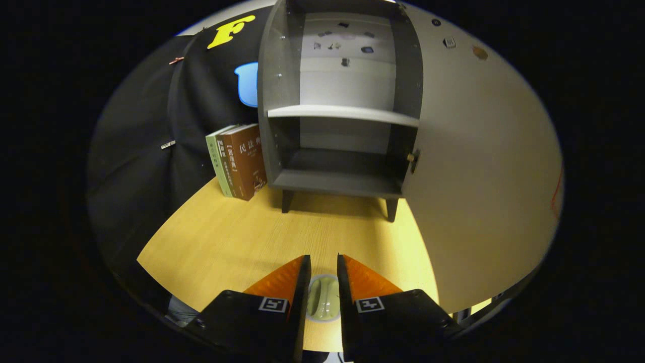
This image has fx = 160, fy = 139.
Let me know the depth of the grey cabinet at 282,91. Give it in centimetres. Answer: 36.4
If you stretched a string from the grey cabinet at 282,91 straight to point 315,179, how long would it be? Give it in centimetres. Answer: 30.0
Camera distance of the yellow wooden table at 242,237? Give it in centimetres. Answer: 38.8
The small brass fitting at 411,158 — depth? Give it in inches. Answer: 13.2
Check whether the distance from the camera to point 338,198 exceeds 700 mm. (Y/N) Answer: N
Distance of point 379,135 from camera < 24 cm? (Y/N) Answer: N
